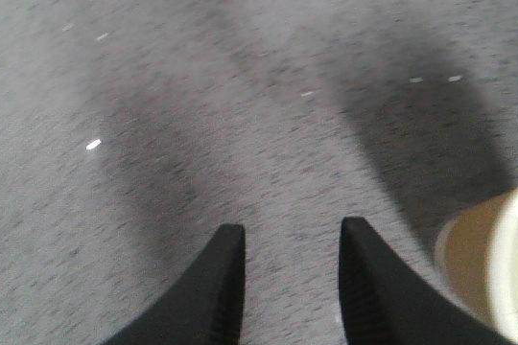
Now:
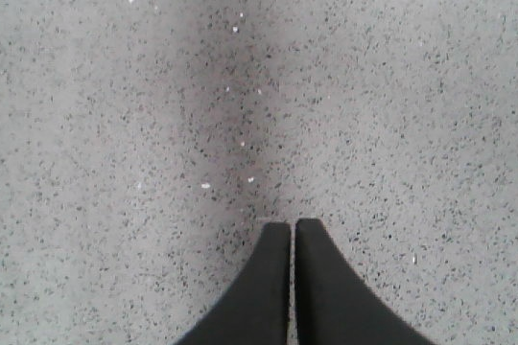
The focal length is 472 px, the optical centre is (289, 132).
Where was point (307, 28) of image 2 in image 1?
[42, 185]
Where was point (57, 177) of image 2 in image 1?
out of view
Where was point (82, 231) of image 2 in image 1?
out of view
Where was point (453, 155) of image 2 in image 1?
hidden
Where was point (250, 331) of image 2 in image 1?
on the gripper
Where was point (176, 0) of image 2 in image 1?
out of view
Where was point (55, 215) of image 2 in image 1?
out of view
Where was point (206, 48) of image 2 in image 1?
out of view
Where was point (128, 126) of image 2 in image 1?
out of view
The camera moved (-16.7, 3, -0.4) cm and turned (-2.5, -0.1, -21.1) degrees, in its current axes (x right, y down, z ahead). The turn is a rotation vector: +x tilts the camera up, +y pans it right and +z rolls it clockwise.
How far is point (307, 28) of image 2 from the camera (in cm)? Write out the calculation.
Match in image 1: (42, 185)
Lens distortion: small
With the camera's turn undone = (42, 185) rotated by (2.5, 0.1, 21.1) degrees = (44, 73)
Disparity in x = 44 - 307 = -263 px
Pixels from centre = 44 - 289 = -245 px
Depth = (focal length · move right - pixels from centre · move ahead) / disparity = (472 · (-16.7) - (-245) · (-0.4)) / (-263) = (-7882.4 - 98) / (-263) = -7980.4 / (-263) = 30.3 cm
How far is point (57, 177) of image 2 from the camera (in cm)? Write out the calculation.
Match in image 1: out of view, so can't triangulate
Depth by eye ≈ 29.2 cm
